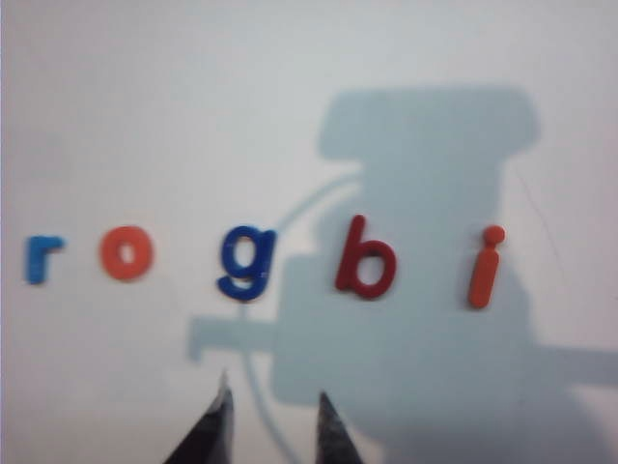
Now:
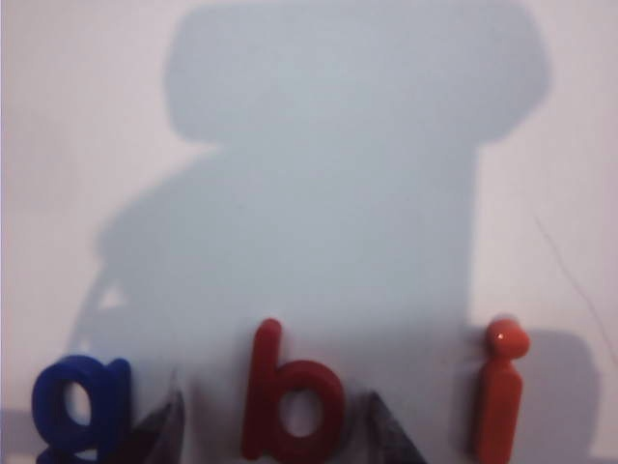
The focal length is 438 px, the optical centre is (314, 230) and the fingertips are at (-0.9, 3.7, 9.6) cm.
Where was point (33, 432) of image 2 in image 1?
[217, 266]
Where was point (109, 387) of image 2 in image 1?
[264, 242]
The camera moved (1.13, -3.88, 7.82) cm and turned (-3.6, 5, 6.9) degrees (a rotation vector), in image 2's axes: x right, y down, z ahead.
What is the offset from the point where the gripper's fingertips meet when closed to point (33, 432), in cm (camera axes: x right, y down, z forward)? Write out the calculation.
Match in image 1: (217, 266)
Lens distortion: small
Corrected for the turn = (217, 266) rotated by (3.6, -5, -6.9) degrees = (180, 253)
Disparity in y = 253 − 432 = -179 px
Pixels from centre = 253 − 230 = 23 px
Depth = (focal length × move down − pixels from centre × move ahead) / disparity = (438 × (-3.88) − 23 × 7.82) / (-179) = (-1699.44 − 179.86) / (-179) = -1879.3 / (-179) = 10.5 cm
Right of the camera = (x − centre x) × depth / focal length = (33 − 314) × 10.5 / 438 = -6.7 cm
Down from the camera = (y − centre y) × depth / focal length = (432 − 230) × 10.5 / 438 = 4.8 cm
From the fingertips = (right, down, depth) − fingertips = (-6.7, 4.8, 10.5) − (-0.9, 3.7, 9.6) = (-5.8, 1.1, 0.9) cm
Between the fingers? no
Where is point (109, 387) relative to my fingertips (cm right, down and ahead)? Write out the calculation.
Match in image 1: (264, 242)
Lens distortion: small
Corrected for the turn = (264, 242) rotated by (3.6, -5, -6.9) degrees = (225, 223)
Disparity in y = 223 − 387 = -164 px
Pixels from centre = 223 − 230 = -7 px
Depth = (focal length × move down − pixels from centre × move ahead) / disparity = (438 × (-3.88) − (-7) × 7.82) / (-164) = (-1699.44 − (-54.74)) / (-164) = -1644.7 / (-164) = 10.0 cm
Right of the camera = (x − centre x) × depth / focal length = (109 − 314) × 10.0 / 438 = -4.7 cm
Down from the camera = (y − centre y) × depth / focal length = (387 − 230) × 10.0 / 438 = 3.6 cm
From the fingertips = (right, down, depth) − fingertips = (-4.7, 3.6, 10.0) − (-0.9, 3.7, 9.6) = (-3.8, -0.1, 0.4) cm
Between the fingers? maybe
